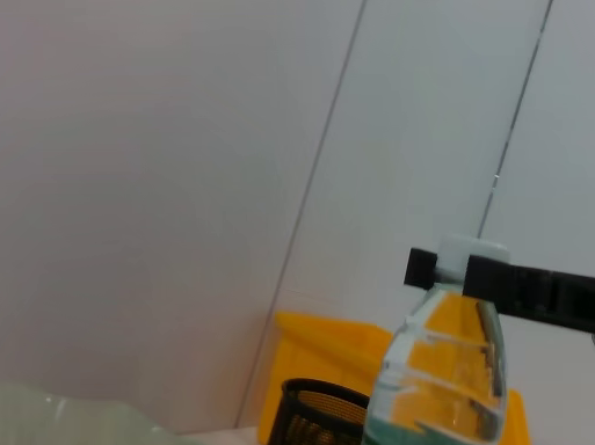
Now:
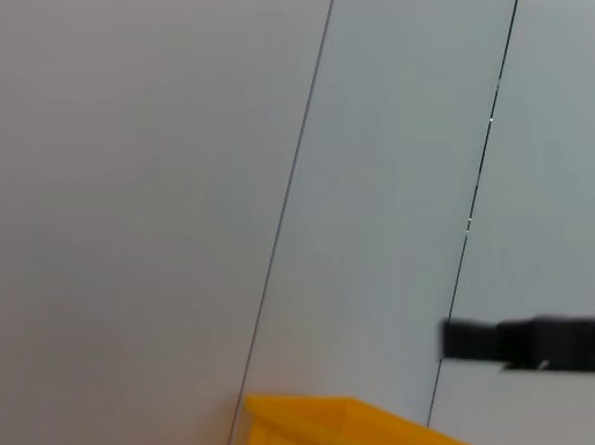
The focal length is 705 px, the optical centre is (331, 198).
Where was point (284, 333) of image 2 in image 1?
[314, 260]
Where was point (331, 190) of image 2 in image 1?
[367, 131]
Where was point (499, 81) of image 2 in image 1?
[540, 35]
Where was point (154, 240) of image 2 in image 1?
[204, 162]
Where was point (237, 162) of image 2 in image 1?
[282, 96]
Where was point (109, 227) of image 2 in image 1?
[165, 146]
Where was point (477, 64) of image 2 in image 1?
[519, 19]
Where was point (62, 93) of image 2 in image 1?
[132, 17]
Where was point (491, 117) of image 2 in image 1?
[528, 72]
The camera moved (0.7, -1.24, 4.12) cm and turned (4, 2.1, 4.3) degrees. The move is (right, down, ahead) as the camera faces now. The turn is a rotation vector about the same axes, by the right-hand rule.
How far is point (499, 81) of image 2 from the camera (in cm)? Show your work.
Match in image 1: (540, 35)
Lens distortion: small
With the camera's turn undone = (540, 35) rotated by (-4, -2.1, -4.3) degrees = (499, 74)
Parallax in y = 74 - 81 = -7 px, too small to triangulate
Depth ≈ 100.2 cm
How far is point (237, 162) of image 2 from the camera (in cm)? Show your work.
Match in image 1: (282, 96)
Lens distortion: small
With the camera's turn undone = (282, 96) rotated by (-4, -2.1, -4.3) degrees = (251, 150)
Parallax in x = 251 - 237 = 14 px
Pixels from centre = 251 - 331 = -80 px
Depth = (focal length · move right - pixels from centre · move ahead) / parallax = (705 · 0.7 - (-80) · 4.12) / 14 = (493.5 - (-329.6)) / 14 = 823.1 / 14 = 58.8 cm
